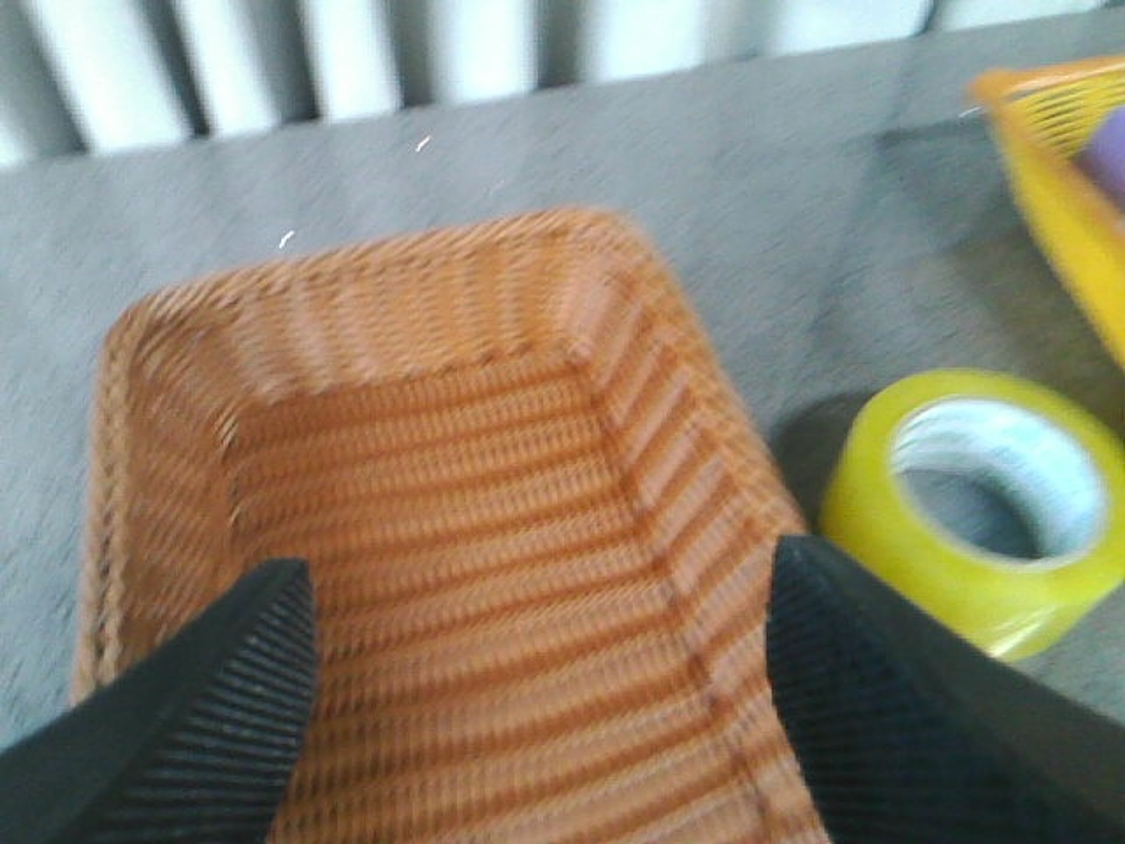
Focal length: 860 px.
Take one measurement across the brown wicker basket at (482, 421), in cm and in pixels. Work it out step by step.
Physical size ≈ 25.2 cm
Edges: (88, 528), (798, 526)
Size in the image = √((798 - 88)² + (528 - 526)²) = 710 px
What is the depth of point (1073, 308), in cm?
47.6
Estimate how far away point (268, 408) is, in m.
0.412
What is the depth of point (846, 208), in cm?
53.5
